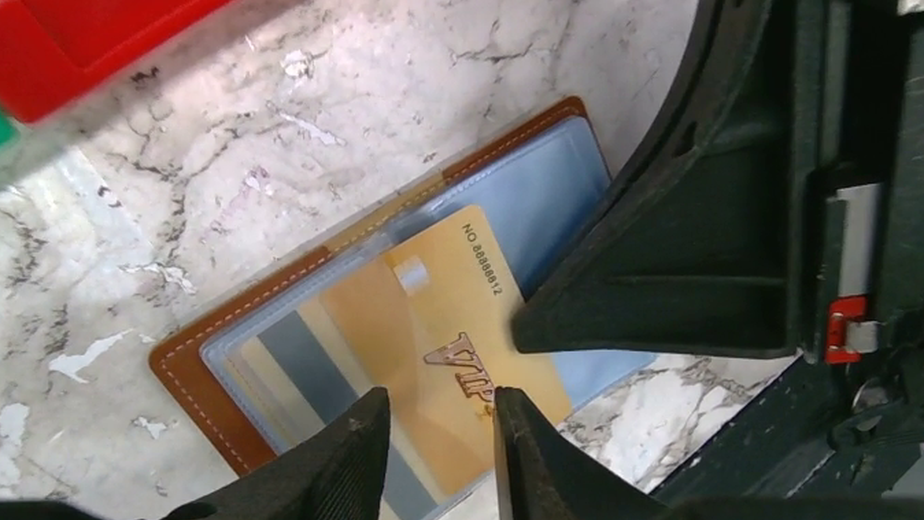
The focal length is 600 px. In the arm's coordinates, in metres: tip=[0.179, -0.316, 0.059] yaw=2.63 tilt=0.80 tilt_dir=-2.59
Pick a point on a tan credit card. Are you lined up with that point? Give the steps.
Tan credit card: pixel (402, 328)
Going straight down, the gripper lands at: (390, 365)
Gap right in the picture: about 0.004 m
Gap up in the picture: about 0.011 m
Picture right, in the arm's axes = (cos(yaw), sin(yaw)) = (cos(2.63), sin(2.63)) = (-0.872, 0.490)
Picture up, in the arm's axes = (-sin(yaw), cos(yaw)) = (-0.490, -0.872)
Move = gap right * picture right + gap up * picture up = 0.004 * (-0.872, 0.490) + 0.011 * (-0.490, -0.872) = (-0.009, -0.008) m
Goal = tip + move = (0.179, -0.316) + (-0.009, -0.008) = (0.170, -0.324) m
Distance to move = sqrt((-0.009)^2 + (-0.008)^2) = 0.012 m
Lined up (within 0.02 m)? 0.012 < 0.02, so yes
